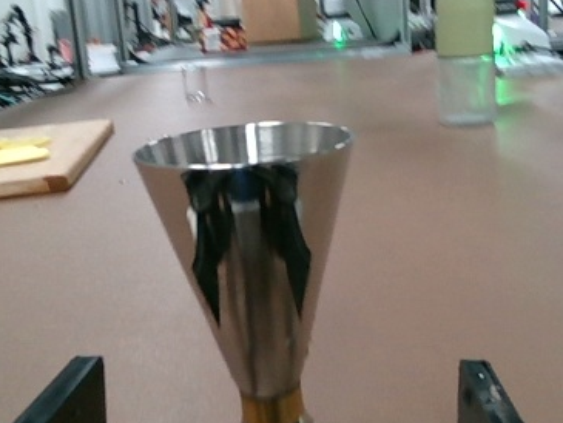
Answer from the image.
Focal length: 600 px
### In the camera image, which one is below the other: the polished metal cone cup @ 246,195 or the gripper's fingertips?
the gripper's fingertips

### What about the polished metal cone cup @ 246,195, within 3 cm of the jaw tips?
no

